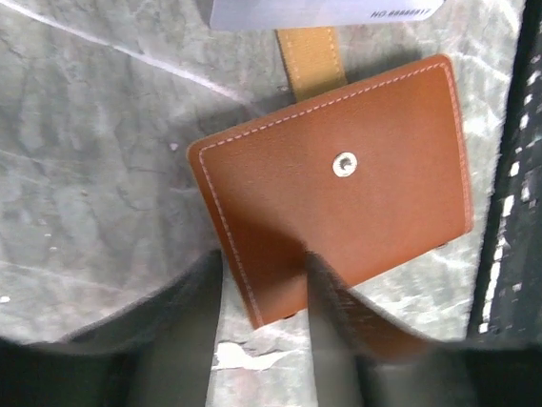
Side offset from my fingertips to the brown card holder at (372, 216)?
right by 4.1 centimeters

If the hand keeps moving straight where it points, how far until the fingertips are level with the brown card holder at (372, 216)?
~1.7 centimeters

